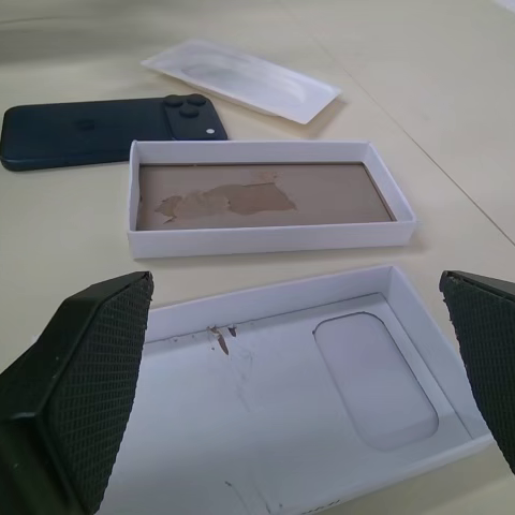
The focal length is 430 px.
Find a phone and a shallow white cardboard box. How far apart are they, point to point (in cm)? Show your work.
Phone: at (78, 133), depth ≈ 31.5 cm
Shallow white cardboard box: at (184, 241), depth ≈ 24.6 cm
Gap across the image ≈ 12.4 cm
Depth gap = 31.5 - 24.6 = 6.9 cm
Distance = √(gap across the image² + depth gap²) = √(12.4² + 6.9²) = 14.2 cm
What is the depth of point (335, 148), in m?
0.33
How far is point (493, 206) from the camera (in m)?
0.31
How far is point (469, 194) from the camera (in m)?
0.31
